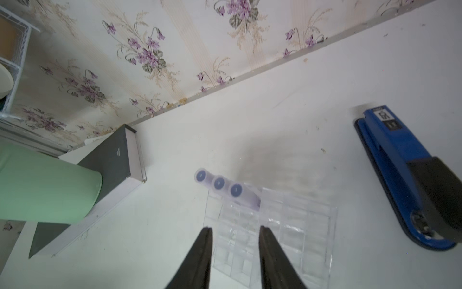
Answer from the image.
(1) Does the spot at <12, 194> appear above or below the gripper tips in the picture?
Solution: The spot at <12, 194> appears above the gripper tips in the picture.
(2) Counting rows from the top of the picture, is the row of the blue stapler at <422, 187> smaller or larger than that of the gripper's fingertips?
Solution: The row number is smaller for the blue stapler at <422, 187>.
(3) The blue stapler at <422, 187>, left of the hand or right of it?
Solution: Easy: right.
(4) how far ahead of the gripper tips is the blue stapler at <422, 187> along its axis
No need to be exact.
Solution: 6cm forward.
